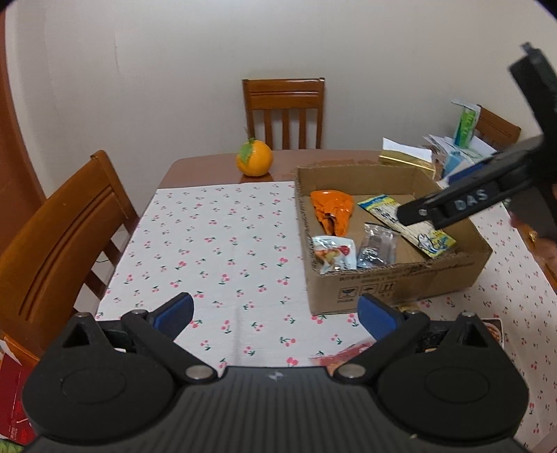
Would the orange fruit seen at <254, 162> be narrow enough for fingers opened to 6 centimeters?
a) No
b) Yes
a) No
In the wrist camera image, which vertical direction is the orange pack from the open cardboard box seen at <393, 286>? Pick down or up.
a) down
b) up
b) up
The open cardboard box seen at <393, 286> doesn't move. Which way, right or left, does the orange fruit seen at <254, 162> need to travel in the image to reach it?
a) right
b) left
a) right
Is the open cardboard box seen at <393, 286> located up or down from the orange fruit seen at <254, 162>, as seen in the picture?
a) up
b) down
b) down
